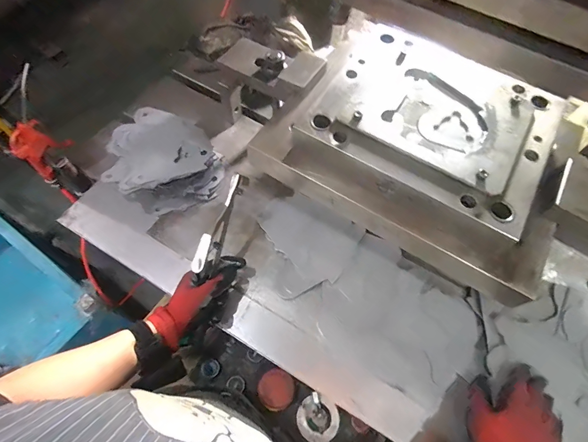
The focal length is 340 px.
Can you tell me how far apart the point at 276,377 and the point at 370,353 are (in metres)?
0.156

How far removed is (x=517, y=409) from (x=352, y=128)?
0.423 meters

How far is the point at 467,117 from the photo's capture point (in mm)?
498

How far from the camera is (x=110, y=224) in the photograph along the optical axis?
634mm

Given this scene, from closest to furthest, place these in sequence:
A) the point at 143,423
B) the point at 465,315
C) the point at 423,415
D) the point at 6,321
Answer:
the point at 143,423
the point at 423,415
the point at 465,315
the point at 6,321

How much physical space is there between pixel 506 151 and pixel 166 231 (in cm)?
55.3

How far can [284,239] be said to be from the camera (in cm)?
60.2

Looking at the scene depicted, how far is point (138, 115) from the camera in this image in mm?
688

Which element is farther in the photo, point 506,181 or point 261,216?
point 261,216

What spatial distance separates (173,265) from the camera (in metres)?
0.601

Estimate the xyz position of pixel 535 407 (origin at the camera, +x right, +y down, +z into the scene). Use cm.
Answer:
(31.0, 24.0, 44.3)

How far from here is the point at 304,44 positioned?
741 millimetres

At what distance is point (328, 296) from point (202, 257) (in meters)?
0.213

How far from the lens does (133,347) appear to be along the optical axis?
0.443m

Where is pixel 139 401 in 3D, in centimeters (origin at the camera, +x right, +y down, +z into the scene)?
(-12.7, 14.8, 28.3)

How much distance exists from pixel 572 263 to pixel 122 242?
0.745 metres

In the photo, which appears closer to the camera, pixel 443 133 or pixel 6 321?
pixel 443 133

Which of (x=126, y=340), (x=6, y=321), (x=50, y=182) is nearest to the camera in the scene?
(x=126, y=340)

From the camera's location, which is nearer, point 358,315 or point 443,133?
point 443,133

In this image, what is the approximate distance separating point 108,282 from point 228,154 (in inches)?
57.23

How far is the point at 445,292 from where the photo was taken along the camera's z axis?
1.876 ft

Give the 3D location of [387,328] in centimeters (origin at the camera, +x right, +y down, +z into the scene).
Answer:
(14.9, 17.1, 54.8)

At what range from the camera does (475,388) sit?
1.613ft
